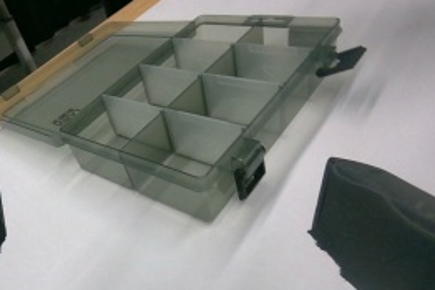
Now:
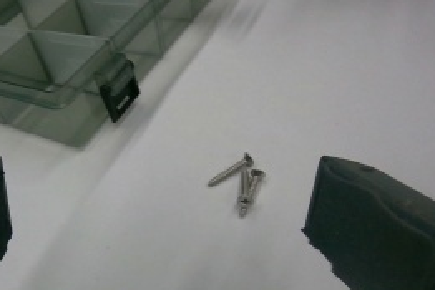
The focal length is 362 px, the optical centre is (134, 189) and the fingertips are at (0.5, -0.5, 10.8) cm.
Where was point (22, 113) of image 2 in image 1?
[147, 180]
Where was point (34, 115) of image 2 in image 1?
[157, 183]
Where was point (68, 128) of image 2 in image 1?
[194, 200]
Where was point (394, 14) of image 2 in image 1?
out of view
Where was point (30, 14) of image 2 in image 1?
[151, 85]
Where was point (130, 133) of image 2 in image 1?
[257, 211]
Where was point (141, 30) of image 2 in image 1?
[271, 116]
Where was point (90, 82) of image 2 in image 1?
[227, 166]
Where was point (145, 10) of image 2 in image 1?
[275, 98]
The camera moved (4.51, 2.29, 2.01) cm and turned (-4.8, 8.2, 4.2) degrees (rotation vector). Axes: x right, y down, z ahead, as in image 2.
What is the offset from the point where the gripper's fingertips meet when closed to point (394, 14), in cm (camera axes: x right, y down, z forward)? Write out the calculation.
In image 1: out of view, so can't triangulate
Depth by eye ~ 22.8 cm
Right of the camera ~ 16.6 cm
Down from the camera ~ -11.2 cm
From the fingertips = (right, down, depth) - fingertips = (16.6, -11.2, 22.8) - (0.5, -0.5, 10.8) = (16.1, -10.7, 12.0) cm
If I closed now, would that point be between the fingertips? no
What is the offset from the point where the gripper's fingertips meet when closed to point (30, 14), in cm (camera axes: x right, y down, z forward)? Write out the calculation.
In image 1: (151, 85)
Lens distortion: small
With the camera's turn undone = (151, 85) rotated by (4.8, -8.2, -4.2) degrees = (90, 52)
Shift in x = 90 - 30 = 60 px
Pixels from centre = 90 - 134 = -44 px
Depth = (focal length * move right - pixels from centre * move ahead) / shift = (362 * 4.51 - (-44) * 2.01) / 60 = (1632.62 - (-88.44)) / 60 = 1721.06 / 60 = 28.7 cm
Right of the camera = (x - centre x) * depth / focal length = (30 - 134) * 28.7 / 362 = -8.2 cm
Down from the camera = (y - centre y) * depth / focal length = (14 - 189) * 28.7 / 362 = -13.9 cm
From the fingertips = (right, down, depth) - fingertips = (-8.2, -13.9, 28.7) - (0.5, -0.5, 10.8) = (-8.7, -13.4, 17.9) cm
If I closed now, would that point be between the fingertips? no
